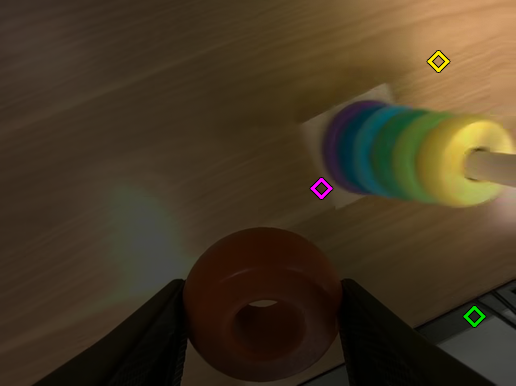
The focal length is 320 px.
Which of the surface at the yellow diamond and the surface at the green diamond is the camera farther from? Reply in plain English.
Probably the surface at the green diamond.
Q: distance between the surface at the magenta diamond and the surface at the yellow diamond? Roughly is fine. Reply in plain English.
Straight line: 6in.
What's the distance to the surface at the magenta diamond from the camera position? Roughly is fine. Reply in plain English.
Its depth is about 12in.
